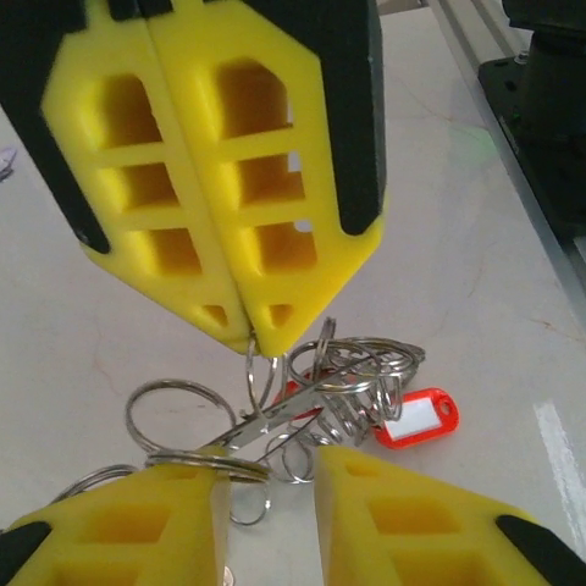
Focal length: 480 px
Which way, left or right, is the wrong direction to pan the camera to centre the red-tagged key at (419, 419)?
Left
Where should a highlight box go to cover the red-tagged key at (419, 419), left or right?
Right
